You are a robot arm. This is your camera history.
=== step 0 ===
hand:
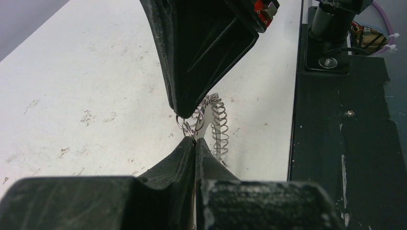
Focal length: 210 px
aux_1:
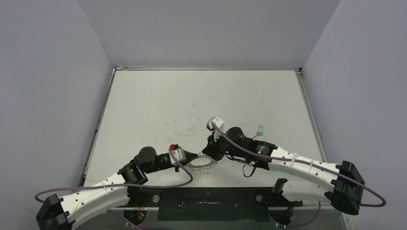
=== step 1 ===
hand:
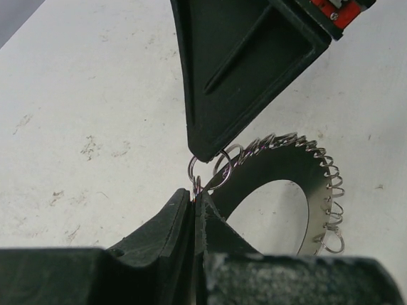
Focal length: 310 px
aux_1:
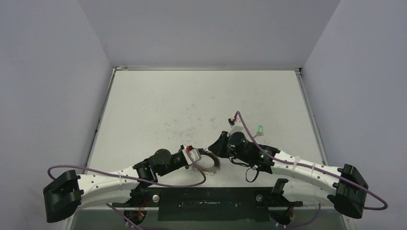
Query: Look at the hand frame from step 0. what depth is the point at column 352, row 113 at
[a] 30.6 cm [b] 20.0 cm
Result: a
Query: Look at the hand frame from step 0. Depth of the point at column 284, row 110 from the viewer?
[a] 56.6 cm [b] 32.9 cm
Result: b
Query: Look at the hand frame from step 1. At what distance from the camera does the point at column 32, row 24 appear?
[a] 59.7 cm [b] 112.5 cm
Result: a
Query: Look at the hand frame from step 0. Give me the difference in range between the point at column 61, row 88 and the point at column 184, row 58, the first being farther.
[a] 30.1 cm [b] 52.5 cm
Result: a
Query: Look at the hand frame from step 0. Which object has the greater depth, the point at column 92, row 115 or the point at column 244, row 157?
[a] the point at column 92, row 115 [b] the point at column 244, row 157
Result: a
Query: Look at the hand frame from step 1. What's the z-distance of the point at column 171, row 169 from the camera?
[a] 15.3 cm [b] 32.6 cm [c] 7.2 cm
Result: b
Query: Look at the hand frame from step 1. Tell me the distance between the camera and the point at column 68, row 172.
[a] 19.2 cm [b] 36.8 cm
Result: b
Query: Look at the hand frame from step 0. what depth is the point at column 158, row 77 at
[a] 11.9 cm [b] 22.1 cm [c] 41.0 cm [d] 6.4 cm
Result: c
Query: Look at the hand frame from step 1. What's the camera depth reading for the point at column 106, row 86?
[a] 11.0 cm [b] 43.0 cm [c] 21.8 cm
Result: b
